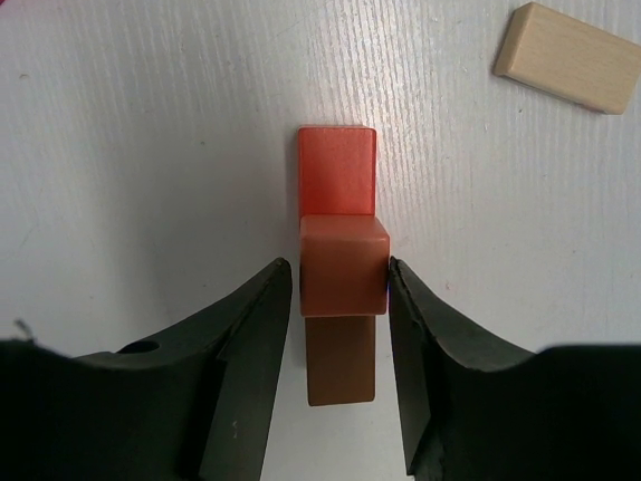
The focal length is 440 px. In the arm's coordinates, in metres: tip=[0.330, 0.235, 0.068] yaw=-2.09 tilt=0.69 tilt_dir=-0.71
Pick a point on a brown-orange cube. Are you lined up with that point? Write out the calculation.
Brown-orange cube: pixel (343, 247)
Going straight down, the gripper lands at: (339, 268)
Gap right in the picture ≈ 0.001 m
Gap up in the picture ≈ 0.010 m
Picture right, in the arm's axes = (cos(yaw), sin(yaw)) = (cos(-2.09), sin(-2.09)) = (-0.496, -0.868)
Picture up, in the arm's axes = (-sin(yaw), cos(yaw)) = (0.868, -0.496)
Move = gap right × picture right + gap up × picture up = 0.001 × (-0.496, -0.868) + 0.010 × (0.868, -0.496) = (0.008, -0.006) m
Target = tip + move = (0.330, 0.235) + (0.008, -0.006) = (0.338, 0.229) m
Distance to move = √(0.008² + (-0.006)²) = 0.010 m
Lined up (within 0.02 m)? 0.010 < 0.02, so yes
